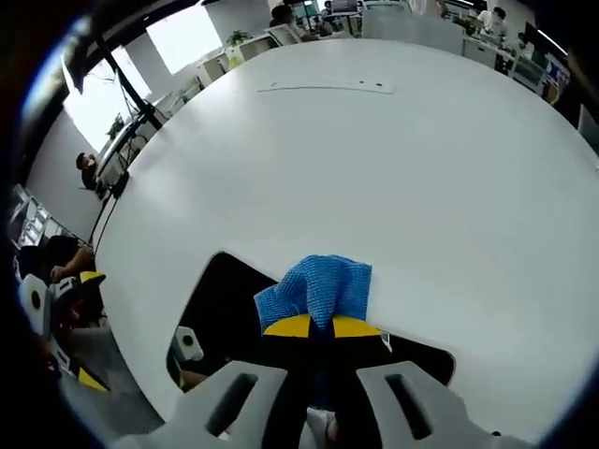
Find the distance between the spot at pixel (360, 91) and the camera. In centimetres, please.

27.4 cm

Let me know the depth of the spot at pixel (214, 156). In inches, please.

10.5 in

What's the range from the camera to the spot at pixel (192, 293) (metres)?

0.164 m

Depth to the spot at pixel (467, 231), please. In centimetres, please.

13.7 cm

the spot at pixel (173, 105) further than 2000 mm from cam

Yes

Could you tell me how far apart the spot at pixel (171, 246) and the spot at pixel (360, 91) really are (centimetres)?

37.8 cm

